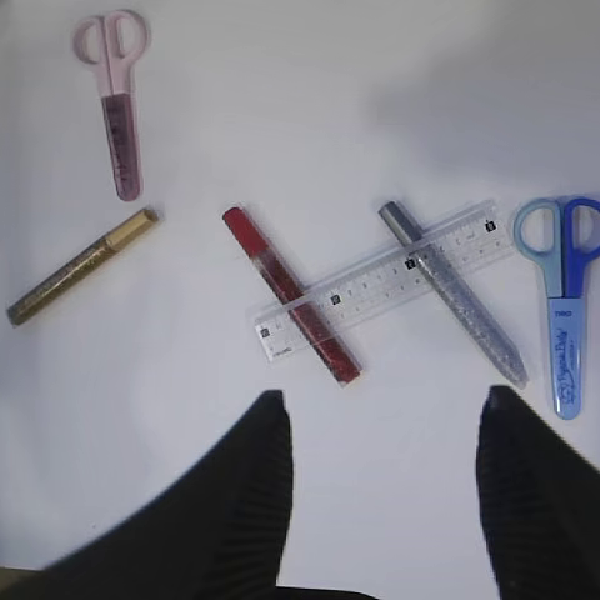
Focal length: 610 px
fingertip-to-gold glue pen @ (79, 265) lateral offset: Left: 7.7 in
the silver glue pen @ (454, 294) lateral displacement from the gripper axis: Right: 1.8 in
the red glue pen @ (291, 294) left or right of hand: Left
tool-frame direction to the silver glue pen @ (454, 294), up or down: Down
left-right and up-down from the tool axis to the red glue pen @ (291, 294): Left: 2.0 in / down: 3.6 in
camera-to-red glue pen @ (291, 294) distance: 14.8 in
